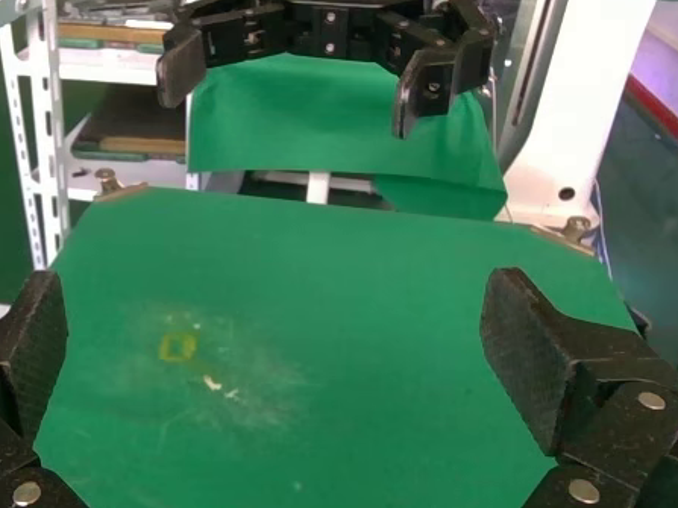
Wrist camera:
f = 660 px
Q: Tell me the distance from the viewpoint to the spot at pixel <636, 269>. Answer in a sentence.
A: Measured from the camera, the spot at pixel <636, 269> is 92.4 inches away.
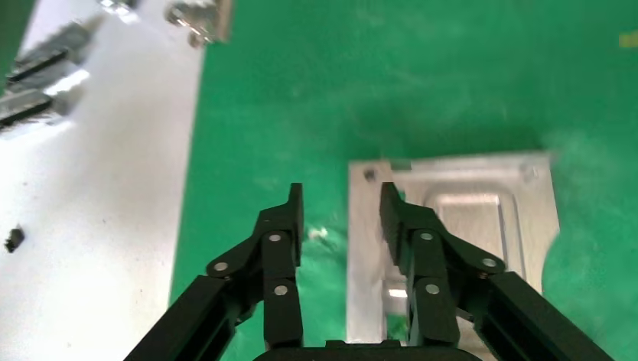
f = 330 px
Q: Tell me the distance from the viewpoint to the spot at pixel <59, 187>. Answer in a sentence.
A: Measured from the camera, the spot at pixel <59, 187> is 16.4 inches away.
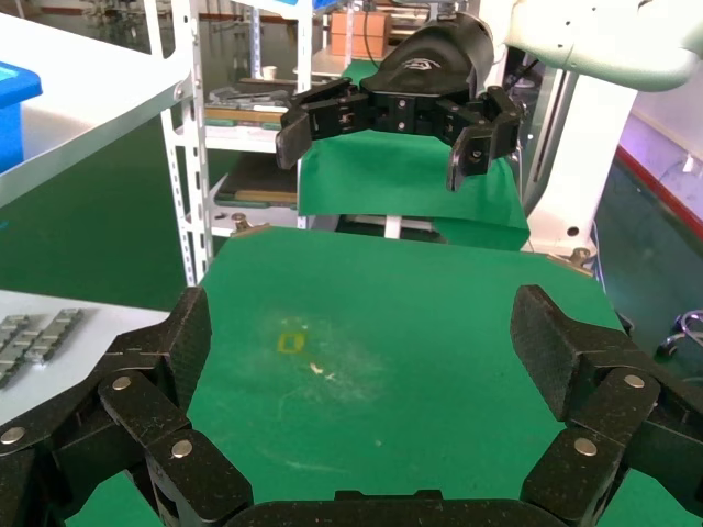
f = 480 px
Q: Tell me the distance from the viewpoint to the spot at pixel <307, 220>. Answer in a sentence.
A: Measured from the camera, the spot at pixel <307, 220> is 56.0 inches away.
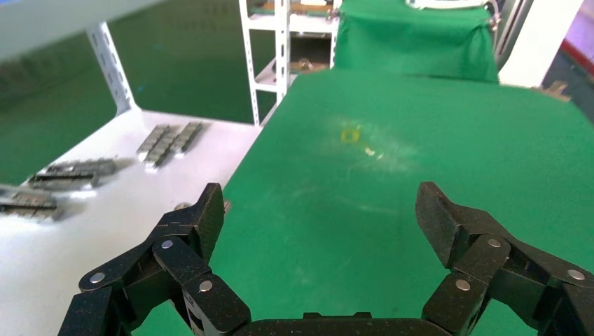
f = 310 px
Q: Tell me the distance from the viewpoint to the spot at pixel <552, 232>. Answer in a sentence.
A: Measured from the camera, the spot at pixel <552, 232> is 14.8 inches away.
